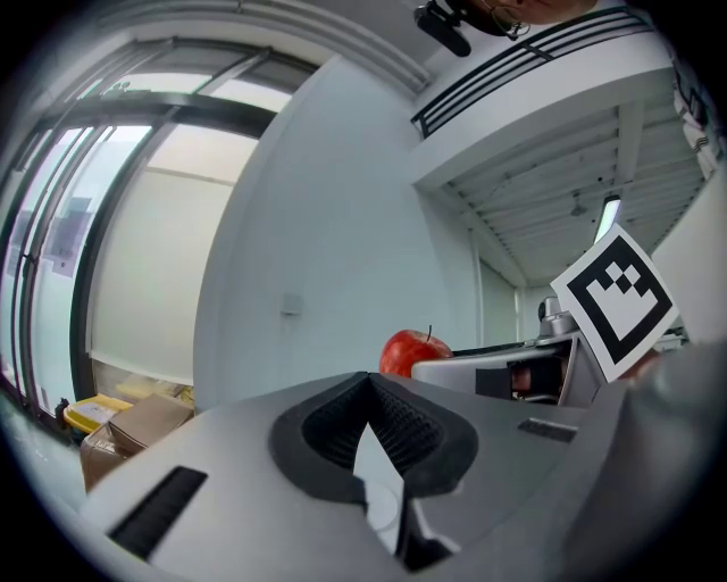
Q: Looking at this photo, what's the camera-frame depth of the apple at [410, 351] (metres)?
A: Approximately 0.146 m.
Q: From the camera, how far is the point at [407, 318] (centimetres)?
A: It's roughly 104.9 cm from the lens.
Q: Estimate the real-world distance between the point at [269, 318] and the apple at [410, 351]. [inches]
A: Close to 25.7 in.
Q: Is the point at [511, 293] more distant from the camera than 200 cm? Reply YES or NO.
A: YES
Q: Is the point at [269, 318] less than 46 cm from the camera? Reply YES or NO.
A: NO
